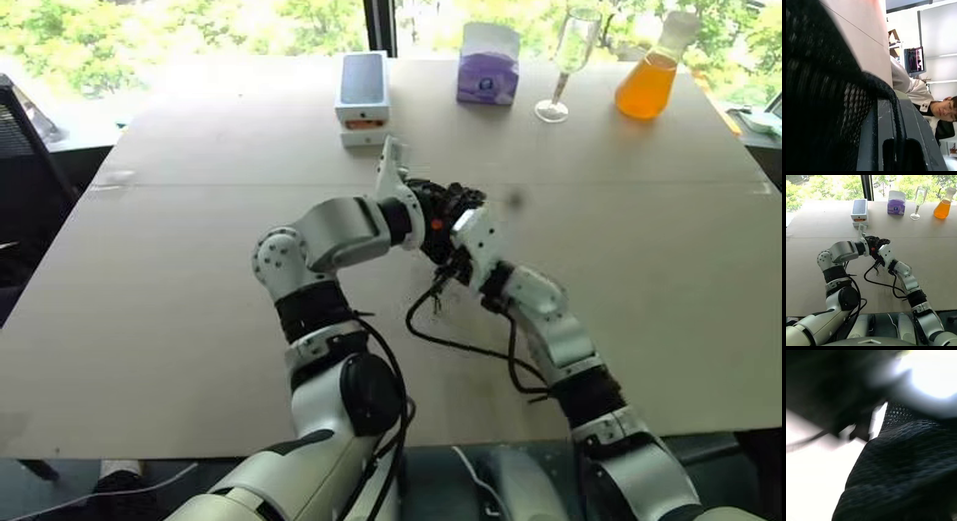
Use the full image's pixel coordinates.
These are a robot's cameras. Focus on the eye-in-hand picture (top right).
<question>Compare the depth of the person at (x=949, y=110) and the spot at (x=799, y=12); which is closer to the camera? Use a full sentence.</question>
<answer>Out of the person at (x=949, y=110) and the spot at (x=799, y=12), closest to the camera is the spot at (x=799, y=12).</answer>
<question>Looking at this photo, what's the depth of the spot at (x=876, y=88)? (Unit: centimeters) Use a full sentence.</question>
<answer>The depth of the spot at (x=876, y=88) is 7.7 centimeters.</answer>
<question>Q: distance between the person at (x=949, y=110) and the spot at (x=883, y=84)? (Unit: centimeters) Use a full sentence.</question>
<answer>Measured in 3D, the distance from the person at (x=949, y=110) to the spot at (x=883, y=84) is 96.9 centimeters.</answer>
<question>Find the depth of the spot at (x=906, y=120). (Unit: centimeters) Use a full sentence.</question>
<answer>The depth of the spot at (x=906, y=120) is 6.0 centimeters.</answer>
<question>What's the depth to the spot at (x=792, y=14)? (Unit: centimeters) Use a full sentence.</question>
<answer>The camera is separated from the spot at (x=792, y=14) by 7.7 centimeters.</answer>
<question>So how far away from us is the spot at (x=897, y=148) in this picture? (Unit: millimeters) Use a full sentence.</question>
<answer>Along the camera's viewing axis, the spot at (x=897, y=148) is 55 millimeters out.</answer>
